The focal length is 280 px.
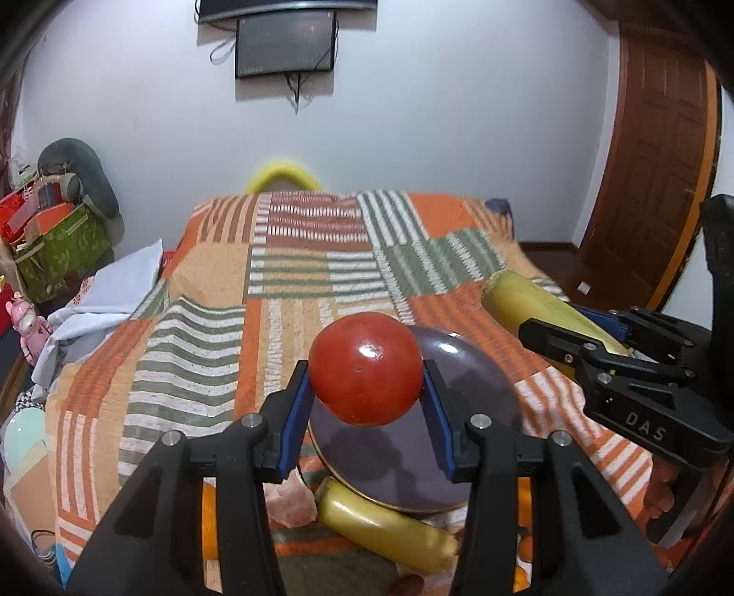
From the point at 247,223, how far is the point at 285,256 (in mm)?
100

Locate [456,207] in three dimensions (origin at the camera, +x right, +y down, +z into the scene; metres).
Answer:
(0.180, -0.180, 0.539)

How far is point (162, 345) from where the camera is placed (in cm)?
23.5

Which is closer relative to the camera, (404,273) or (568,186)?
(404,273)

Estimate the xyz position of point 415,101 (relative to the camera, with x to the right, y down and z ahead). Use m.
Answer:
(0.211, -0.873, 1.033)

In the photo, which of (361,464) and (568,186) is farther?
(568,186)

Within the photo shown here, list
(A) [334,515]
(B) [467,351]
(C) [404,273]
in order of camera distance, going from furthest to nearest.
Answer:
(C) [404,273] → (B) [467,351] → (A) [334,515]

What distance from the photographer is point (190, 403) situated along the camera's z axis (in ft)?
0.690

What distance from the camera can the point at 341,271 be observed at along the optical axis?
42.3cm

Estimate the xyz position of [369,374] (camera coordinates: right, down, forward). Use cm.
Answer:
(0.0, 2.7, 9.6)

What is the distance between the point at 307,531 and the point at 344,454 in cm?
7.0

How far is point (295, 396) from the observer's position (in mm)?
90

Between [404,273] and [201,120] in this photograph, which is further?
[201,120]

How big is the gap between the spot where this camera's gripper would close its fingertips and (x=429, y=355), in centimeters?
16.6

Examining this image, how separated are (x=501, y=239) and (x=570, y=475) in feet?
1.738

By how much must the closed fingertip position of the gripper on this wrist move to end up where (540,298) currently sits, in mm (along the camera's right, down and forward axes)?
(102, -33, 15)

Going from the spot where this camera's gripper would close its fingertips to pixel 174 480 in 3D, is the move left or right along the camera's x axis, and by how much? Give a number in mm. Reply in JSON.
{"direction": "left", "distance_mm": 48}

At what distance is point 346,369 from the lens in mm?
97

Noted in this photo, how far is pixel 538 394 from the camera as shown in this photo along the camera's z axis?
0.247 meters

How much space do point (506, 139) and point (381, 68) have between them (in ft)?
2.495

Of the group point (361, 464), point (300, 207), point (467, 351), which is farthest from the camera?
point (300, 207)

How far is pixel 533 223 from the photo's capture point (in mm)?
1618

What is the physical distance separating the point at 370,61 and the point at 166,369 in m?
1.265

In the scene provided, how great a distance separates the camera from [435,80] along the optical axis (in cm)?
97.3

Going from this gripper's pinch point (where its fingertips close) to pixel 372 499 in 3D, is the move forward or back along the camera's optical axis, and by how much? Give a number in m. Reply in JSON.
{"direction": "forward", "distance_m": 0.026}

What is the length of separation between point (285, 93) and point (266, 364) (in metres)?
1.129

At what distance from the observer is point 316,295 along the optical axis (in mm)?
378
